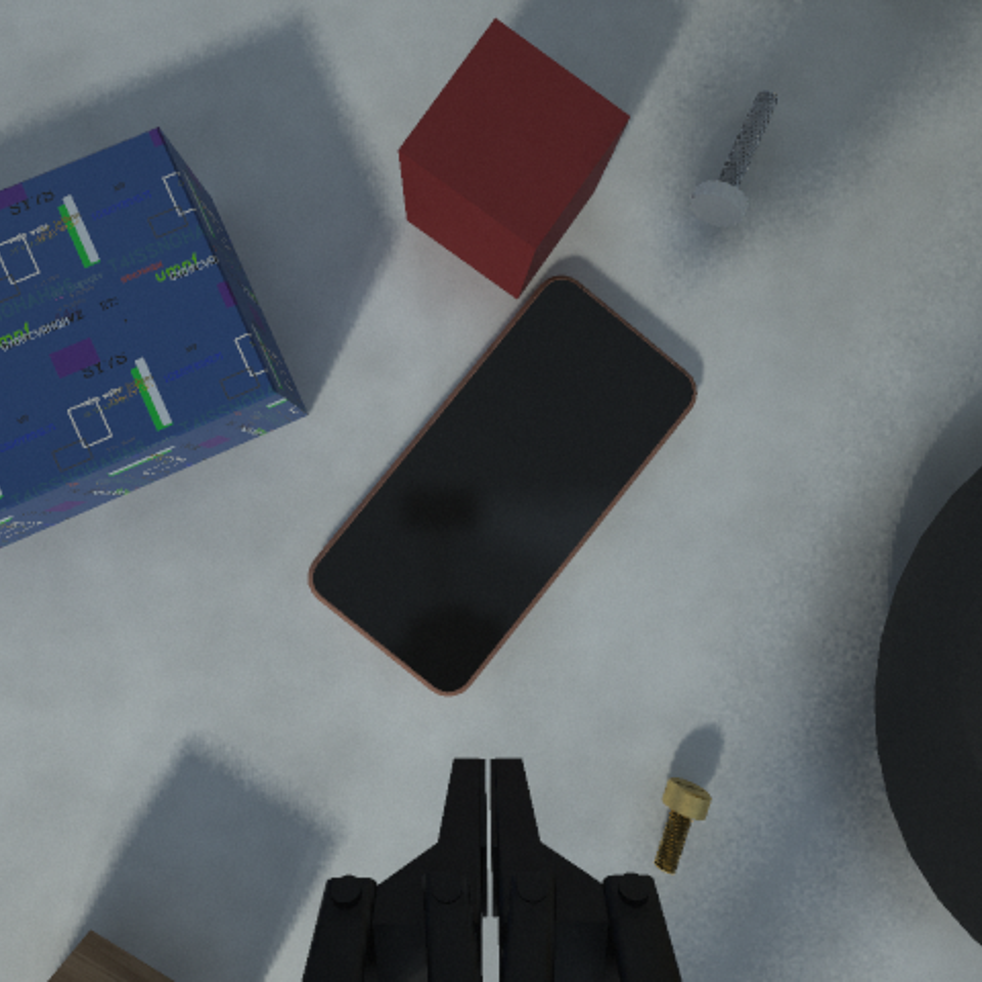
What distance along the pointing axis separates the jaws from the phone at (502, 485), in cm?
Roughly 11.9 centimetres

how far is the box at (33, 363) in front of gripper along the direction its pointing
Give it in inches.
Roughly 3.6 inches

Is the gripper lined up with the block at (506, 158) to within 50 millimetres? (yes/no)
No

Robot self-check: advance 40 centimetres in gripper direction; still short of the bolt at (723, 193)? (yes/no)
No

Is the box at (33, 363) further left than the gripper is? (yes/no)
Yes

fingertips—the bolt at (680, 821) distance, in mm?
Roughly 133 millimetres

